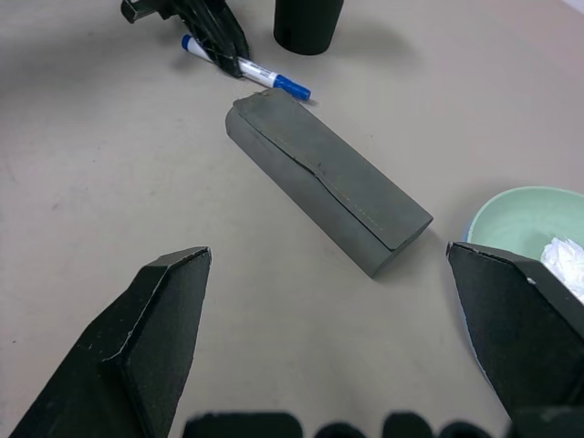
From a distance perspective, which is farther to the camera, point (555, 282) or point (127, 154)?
point (127, 154)

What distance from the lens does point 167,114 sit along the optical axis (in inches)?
10.81

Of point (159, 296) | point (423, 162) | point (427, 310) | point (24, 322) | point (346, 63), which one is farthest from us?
point (346, 63)

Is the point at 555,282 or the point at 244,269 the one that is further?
the point at 244,269

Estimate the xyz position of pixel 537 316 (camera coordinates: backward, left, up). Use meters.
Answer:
(-0.067, -0.048, -0.018)

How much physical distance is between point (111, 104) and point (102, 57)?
0.06 m

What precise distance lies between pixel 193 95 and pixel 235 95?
3.4 centimetres

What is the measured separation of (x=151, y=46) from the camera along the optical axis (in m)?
0.32

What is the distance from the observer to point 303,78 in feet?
1.08

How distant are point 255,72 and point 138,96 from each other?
3.88 inches

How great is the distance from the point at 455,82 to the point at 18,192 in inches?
15.43

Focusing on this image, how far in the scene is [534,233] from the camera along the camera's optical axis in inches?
9.93

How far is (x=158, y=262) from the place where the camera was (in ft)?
0.28

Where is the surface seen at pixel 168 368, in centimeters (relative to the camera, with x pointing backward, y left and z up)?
(-7.2, 2.4, -3.0)

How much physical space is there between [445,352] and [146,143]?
23.4 centimetres

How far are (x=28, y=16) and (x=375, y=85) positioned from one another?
0.32 meters

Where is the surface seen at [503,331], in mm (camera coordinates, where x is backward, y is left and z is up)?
(-77, -47, -24)

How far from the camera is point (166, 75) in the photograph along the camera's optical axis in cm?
30.1

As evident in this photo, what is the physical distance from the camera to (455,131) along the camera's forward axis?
32.2 cm

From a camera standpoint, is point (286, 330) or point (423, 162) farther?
point (423, 162)

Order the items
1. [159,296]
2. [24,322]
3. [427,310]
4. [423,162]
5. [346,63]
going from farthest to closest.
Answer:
1. [346,63]
2. [423,162]
3. [427,310]
4. [24,322]
5. [159,296]

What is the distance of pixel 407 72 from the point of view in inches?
14.32

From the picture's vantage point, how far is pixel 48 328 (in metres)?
0.17
